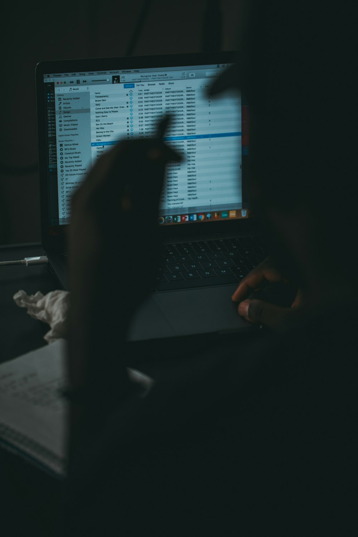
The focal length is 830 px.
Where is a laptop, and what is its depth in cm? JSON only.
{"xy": [188, 183], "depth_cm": 101.9}
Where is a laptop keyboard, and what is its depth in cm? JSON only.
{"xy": [207, 262], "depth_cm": 95.7}
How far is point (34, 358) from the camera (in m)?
0.747
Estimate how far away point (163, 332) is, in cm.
82.3
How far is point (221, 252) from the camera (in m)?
0.985
